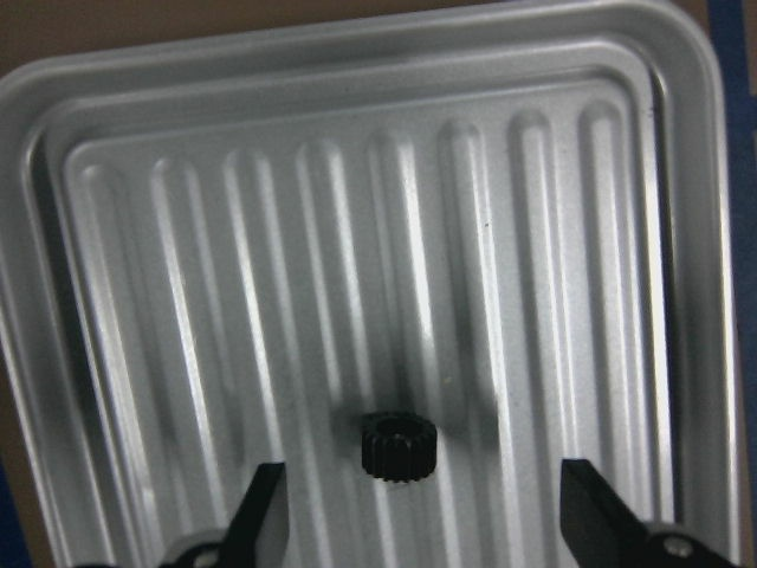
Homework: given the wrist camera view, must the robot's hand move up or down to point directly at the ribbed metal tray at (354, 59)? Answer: Up
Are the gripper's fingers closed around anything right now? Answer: No, they're open and apart.
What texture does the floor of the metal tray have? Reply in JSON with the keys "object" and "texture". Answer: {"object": "metal tray", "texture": "long parallel raised ridges"}
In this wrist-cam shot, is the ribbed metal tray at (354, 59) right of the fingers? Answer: No
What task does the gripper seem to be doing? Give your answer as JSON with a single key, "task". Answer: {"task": "picking up or placing a small black toothed part"}
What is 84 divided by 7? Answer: It's 12.
